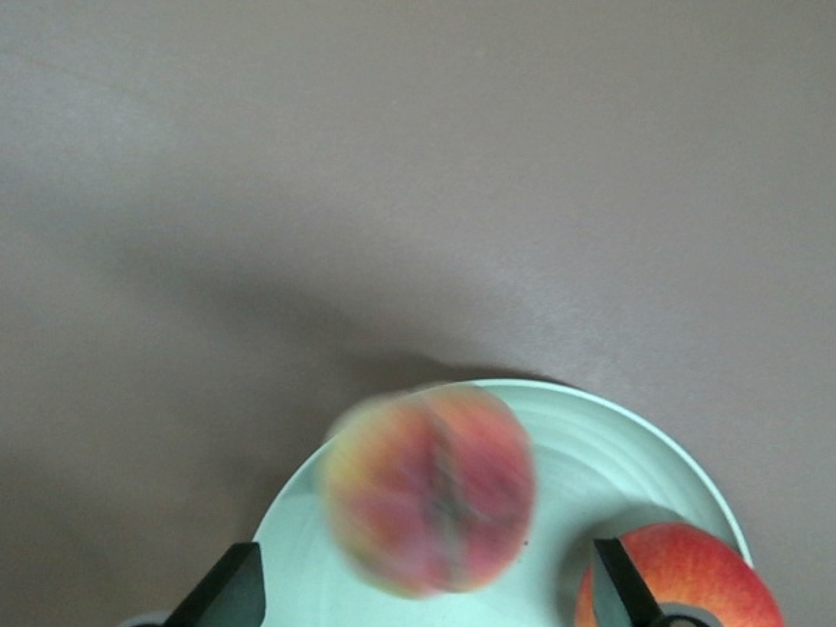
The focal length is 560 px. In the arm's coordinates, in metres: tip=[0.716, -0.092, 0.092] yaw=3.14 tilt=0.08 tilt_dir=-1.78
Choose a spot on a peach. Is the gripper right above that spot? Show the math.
Peach: pixel (427, 476)
Where the gripper would land: (431, 513)
Offset right in the picture ~ -0.001 m
Offset up in the picture ~ 0.013 m
Picture right, in the arm's axes = (cos(yaw), sin(yaw)) = (cos(3.14), sin(3.14)) = (-1.000, 0.002)
Picture up, in the arm's axes = (-sin(yaw), cos(yaw)) = (-0.002, -1.000)
Move = offset right * picture right + offset up * picture up = -0.001 * (-1.000, 0.002) + 0.013 * (-0.002, -1.000) = (0.001, -0.013) m
Target = tip + move = (0.716, -0.092) + (0.001, -0.013) = (0.717, -0.105) m
Distance to move = sqrt(0.001**2 + (-0.013)**2) = 0.013 m
Lined up (within 0.02 m)? 0.013 < 0.02, so yes
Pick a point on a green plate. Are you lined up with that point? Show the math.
Green plate: pixel (613, 476)
Where the gripper would land: (431, 513)
Offset right in the picture ~ 0.082 m
Offset up in the picture ~ -0.003 m
Picture right, in the arm's axes = (cos(yaw), sin(yaw)) = (cos(3.14), sin(3.14)) = (-1.000, 0.002)
Picture up, in the arm's axes = (-sin(yaw), cos(yaw)) = (-0.002, -1.000)
Move = offset right * picture right + offset up * picture up = 0.082 * (-1.000, 0.002) + (-0.003) * (-0.002, -1.000) = (-0.082, 0.003) m
Target = tip + move = (0.716, -0.092) + (-0.082, 0.003) = (0.634, -0.089) m
Distance to move = sqrt((-0.082)**2 + 0.003**2) = 0.082 m
Lined up (within 0.02 m)? 0.082 >= 0.02, so no
